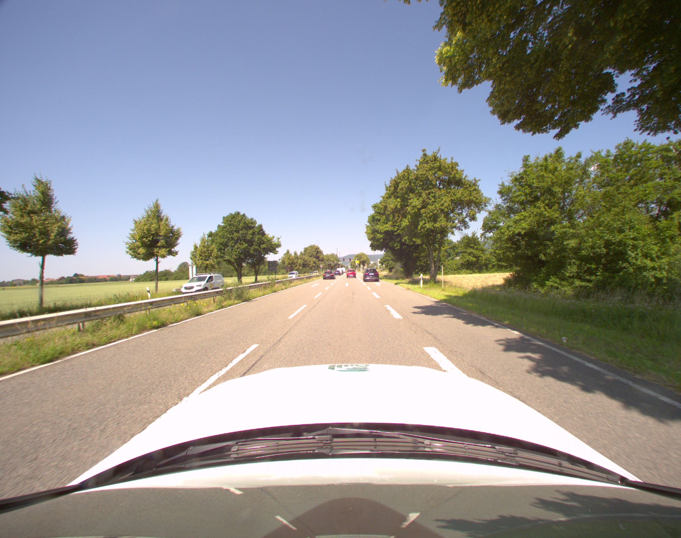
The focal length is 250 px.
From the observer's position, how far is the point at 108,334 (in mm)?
6015

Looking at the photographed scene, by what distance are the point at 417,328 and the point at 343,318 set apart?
2.47m

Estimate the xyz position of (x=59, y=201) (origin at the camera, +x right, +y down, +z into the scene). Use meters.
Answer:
(-21.11, -4.79, 18.83)

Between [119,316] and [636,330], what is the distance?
12.7 meters

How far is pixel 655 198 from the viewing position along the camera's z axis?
615 inches

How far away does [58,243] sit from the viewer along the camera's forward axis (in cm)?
1849

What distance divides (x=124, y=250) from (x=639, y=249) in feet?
129

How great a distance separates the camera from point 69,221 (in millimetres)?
18412

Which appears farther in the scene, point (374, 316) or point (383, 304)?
point (383, 304)

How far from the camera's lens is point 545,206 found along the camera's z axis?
1766 centimetres

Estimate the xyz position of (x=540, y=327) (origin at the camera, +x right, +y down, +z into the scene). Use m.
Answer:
(4.57, 1.40, 5.99)

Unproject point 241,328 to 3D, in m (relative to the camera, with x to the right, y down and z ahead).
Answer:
(-2.78, 1.62, 6.85)

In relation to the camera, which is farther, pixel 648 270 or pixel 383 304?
pixel 648 270

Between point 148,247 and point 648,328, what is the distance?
35426mm

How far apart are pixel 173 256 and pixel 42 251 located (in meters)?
11.2

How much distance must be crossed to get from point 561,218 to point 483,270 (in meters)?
54.2

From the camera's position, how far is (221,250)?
43502 mm

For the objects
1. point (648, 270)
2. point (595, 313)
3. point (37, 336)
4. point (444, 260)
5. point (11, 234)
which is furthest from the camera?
point (444, 260)

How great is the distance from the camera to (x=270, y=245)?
5111 cm

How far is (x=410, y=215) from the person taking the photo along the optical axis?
64.8ft

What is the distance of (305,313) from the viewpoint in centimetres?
906

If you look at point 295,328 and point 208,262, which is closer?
point 295,328

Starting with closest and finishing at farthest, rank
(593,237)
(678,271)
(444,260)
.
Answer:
(678,271)
(593,237)
(444,260)
